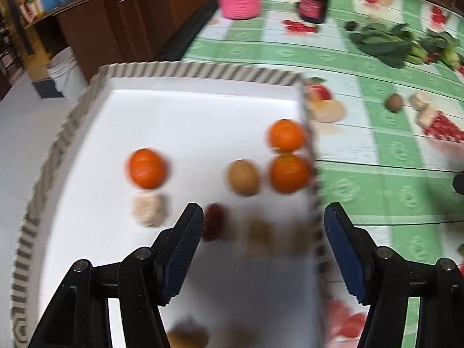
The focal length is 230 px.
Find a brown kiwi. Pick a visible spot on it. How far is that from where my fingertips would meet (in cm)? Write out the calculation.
Where the fingertips would meet: pixel (263, 207), depth ≈ 13.1 cm
Brown kiwi: pixel (243, 177), depth ≈ 16.3 cm
Ahead = object depth − fingertip depth = 16.3 − 13.1 = 3.2 cm
Right of the fingertips ≈ -1.4 cm
Down from the fingertips ≈ -1.3 cm
Total distance = √(ahead² + right² + down²) = √(3.2² + (-1.4)² + (-1.3)²) = 3.7 cm
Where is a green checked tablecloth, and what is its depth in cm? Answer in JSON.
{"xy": [388, 182], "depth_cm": 19.3}
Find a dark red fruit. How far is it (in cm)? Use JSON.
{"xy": [215, 222], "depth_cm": 15.4}
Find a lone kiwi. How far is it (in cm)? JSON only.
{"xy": [394, 102], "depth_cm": 23.6}
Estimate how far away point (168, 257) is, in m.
0.072
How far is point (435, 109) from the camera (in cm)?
21.9
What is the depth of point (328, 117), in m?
0.237
